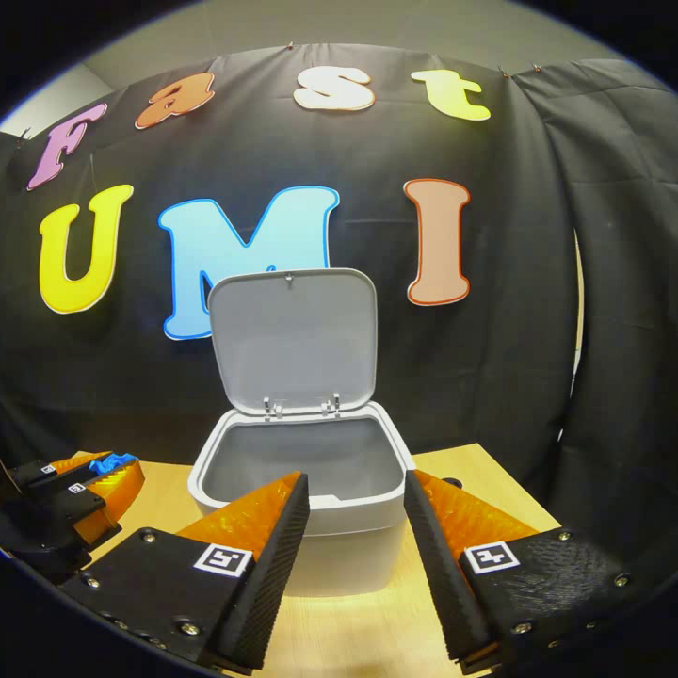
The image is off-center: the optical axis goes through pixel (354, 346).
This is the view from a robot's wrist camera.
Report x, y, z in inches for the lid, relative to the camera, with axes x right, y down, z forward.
(-2.7, -1.5, 12.8)

